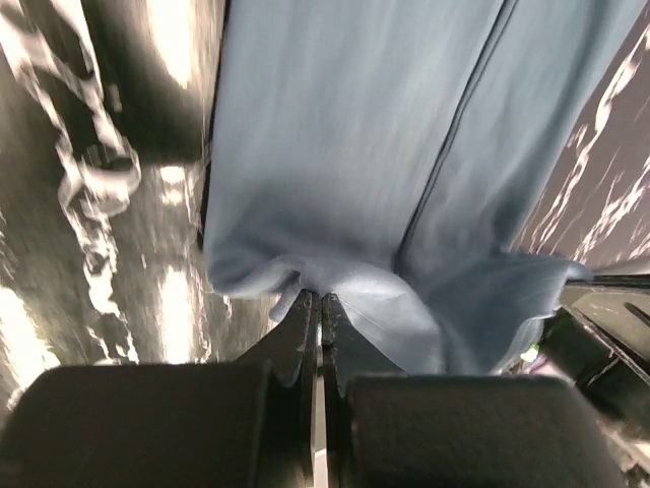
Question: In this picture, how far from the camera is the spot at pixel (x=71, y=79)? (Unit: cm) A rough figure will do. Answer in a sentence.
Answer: From where the picture was taken, the spot at pixel (x=71, y=79) is about 13 centimeters away.

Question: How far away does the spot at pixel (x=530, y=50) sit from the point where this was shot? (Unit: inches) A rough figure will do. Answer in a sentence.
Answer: From the lens, the spot at pixel (x=530, y=50) is about 9 inches away.

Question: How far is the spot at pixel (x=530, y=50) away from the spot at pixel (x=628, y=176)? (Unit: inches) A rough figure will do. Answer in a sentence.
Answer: Measured in 3D, the distance from the spot at pixel (x=530, y=50) to the spot at pixel (x=628, y=176) is 9 inches.

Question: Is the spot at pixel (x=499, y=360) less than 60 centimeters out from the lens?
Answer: yes

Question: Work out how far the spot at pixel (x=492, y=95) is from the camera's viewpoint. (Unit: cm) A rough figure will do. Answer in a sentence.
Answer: The estimated depth of the spot at pixel (x=492, y=95) from the camera is 22 centimeters.

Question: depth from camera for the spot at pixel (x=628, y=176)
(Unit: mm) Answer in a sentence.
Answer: From where the picture was taken, the spot at pixel (x=628, y=176) is about 371 millimeters away.

